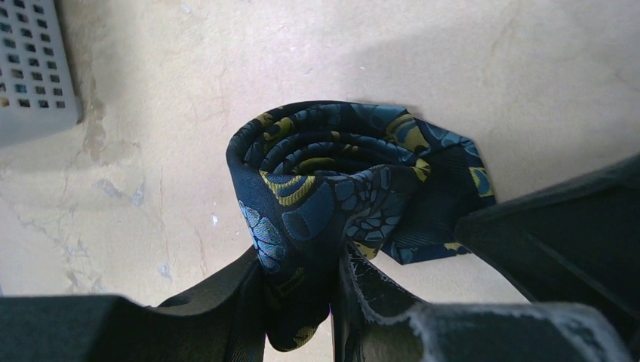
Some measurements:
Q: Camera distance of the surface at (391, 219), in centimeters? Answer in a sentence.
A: From the viewpoint of this photo, the surface at (391, 219) is 16.2 cm away.
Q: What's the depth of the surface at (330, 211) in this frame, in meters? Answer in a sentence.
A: The estimated depth of the surface at (330, 211) from the camera is 0.096 m.
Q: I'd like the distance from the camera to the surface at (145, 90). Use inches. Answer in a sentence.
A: The distance between the lens and the surface at (145, 90) is 9.9 in.
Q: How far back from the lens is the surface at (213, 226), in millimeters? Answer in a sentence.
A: The surface at (213, 226) is at a depth of 250 mm.
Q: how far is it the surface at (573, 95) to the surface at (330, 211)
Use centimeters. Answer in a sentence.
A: The surface at (573, 95) and the surface at (330, 211) sit about 12.8 cm from each other.
